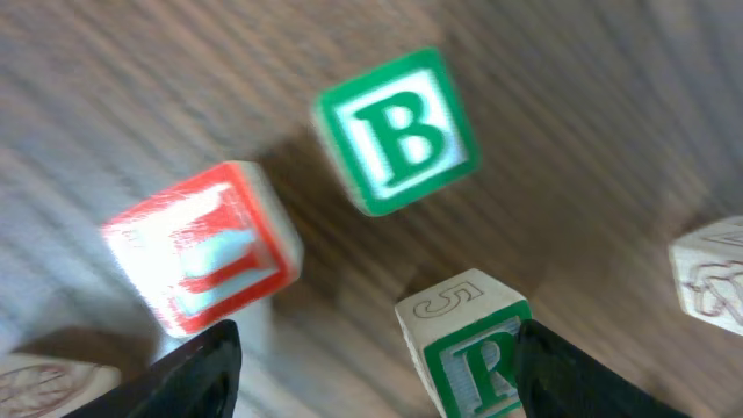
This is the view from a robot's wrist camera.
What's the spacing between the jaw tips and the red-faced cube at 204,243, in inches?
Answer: about 1.8 inches
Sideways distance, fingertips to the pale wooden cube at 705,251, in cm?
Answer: right: 10.9 centimeters
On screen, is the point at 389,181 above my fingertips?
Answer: yes
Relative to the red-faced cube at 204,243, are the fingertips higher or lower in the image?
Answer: lower
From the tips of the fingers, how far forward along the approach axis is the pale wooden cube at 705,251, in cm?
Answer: about 3.3 centimeters
